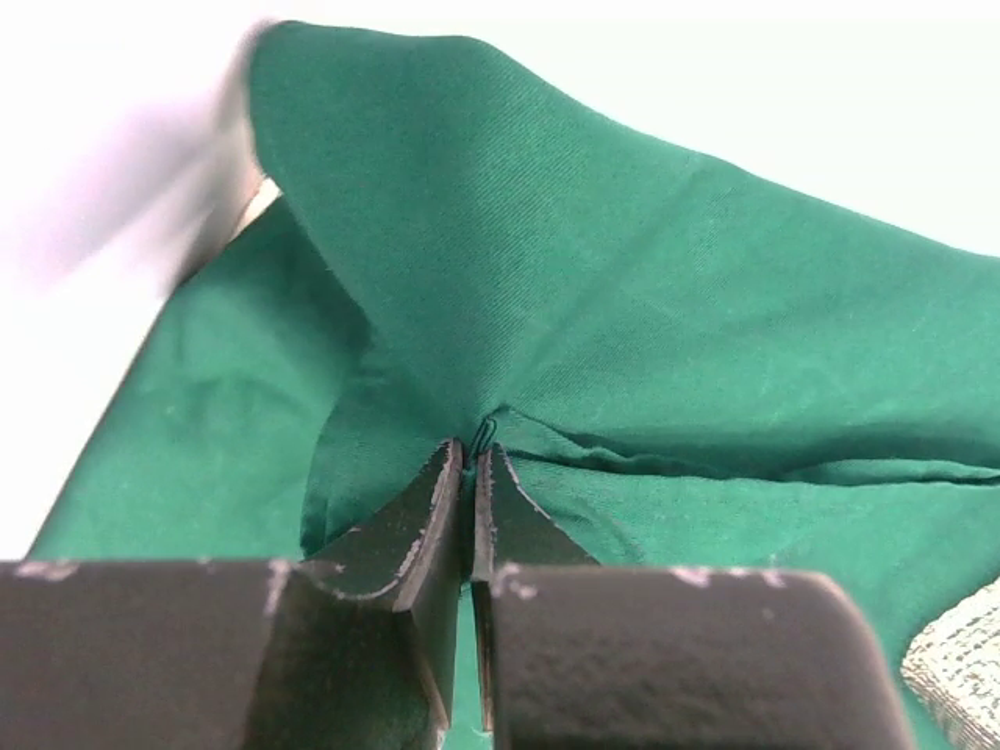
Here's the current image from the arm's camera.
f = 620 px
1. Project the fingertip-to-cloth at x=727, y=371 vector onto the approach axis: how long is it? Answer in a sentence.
In the gripper's forward direction, the gap from the tips to the cloth at x=727, y=371 measures 0.055 metres.
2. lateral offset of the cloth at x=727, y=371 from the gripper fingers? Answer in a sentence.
The left-right offset of the cloth at x=727, y=371 with respect to the end effector is 0.083 metres to the right.
